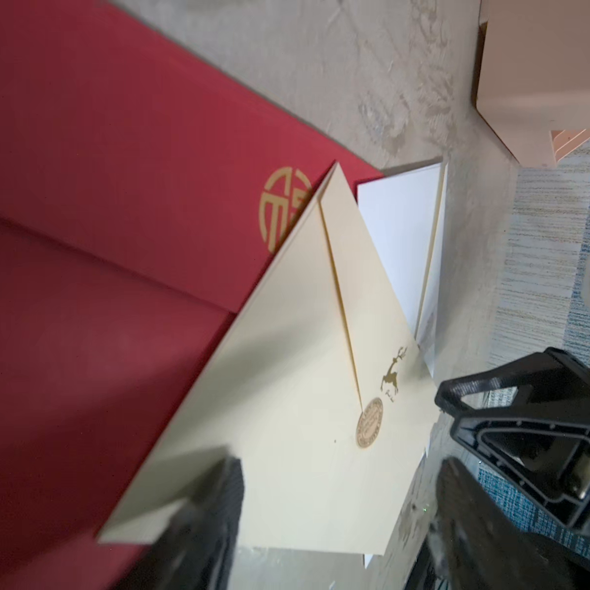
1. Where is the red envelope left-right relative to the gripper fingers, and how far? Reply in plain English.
Seen from the wrist camera, the red envelope is offset from the fingertips by 4.3 centimetres left.
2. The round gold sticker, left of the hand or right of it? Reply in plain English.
To bring the tool in line with the round gold sticker, nudge it right.
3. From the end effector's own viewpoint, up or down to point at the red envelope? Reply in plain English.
In the gripper's camera frame, the direction toward the red envelope is up.
